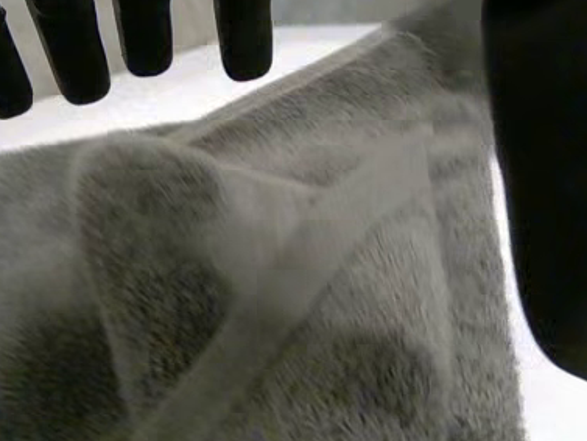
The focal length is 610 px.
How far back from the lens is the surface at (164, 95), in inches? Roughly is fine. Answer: 24 in.
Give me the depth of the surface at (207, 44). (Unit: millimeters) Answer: 844 mm.
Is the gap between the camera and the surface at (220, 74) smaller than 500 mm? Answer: No.
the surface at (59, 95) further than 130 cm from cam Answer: No.
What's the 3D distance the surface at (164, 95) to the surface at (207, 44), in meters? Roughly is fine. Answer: 0.27 m.
